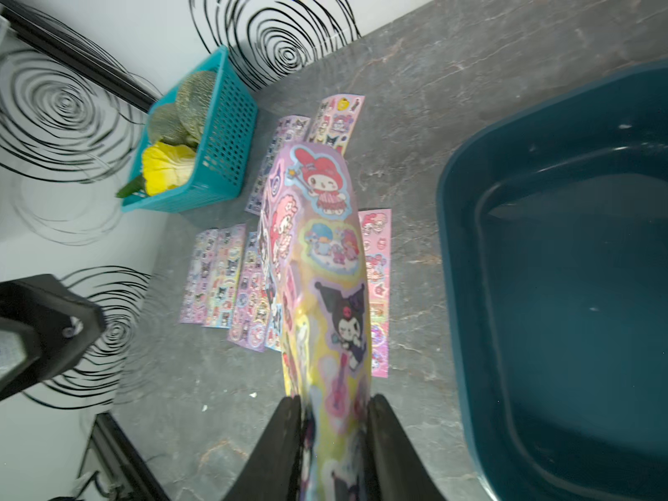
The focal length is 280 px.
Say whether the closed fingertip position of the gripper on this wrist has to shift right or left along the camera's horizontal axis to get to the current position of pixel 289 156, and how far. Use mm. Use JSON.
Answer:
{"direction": "left", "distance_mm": 18}

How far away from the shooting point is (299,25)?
47.3 cm

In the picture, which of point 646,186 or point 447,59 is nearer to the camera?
point 646,186

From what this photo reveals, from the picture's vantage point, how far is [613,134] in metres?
0.20

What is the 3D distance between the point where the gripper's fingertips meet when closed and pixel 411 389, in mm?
194

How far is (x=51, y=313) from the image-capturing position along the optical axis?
0.18 m

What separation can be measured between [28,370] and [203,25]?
570mm

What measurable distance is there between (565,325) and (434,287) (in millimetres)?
100

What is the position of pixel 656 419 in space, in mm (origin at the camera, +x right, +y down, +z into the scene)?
(192, 94, 168)

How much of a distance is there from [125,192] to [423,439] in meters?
0.71

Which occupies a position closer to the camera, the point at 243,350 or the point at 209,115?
the point at 243,350

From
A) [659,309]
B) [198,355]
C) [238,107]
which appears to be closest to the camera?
[659,309]

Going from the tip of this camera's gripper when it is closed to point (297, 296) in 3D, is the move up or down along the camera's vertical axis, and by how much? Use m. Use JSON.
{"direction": "up", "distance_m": 0.037}

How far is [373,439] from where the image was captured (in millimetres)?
75

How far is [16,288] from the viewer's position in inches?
7.18

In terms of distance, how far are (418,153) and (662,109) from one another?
0.18 metres

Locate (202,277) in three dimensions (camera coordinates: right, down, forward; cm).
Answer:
(-25.2, 4.9, 53.5)

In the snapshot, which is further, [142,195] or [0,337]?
[142,195]

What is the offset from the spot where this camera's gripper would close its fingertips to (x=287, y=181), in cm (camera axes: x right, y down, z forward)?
(-1.8, -7.6, 1.5)

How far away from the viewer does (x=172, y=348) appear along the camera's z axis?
543mm

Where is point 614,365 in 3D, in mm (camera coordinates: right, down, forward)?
(183, 70, 183)

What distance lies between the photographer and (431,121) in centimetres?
32.1

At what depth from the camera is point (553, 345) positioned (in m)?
0.20

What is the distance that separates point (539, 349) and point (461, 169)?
0.14 meters

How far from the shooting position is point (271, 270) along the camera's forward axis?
0.371ft

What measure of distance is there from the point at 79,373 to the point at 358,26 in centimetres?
90.1

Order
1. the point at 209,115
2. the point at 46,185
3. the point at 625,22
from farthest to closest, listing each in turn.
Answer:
the point at 46,185, the point at 209,115, the point at 625,22
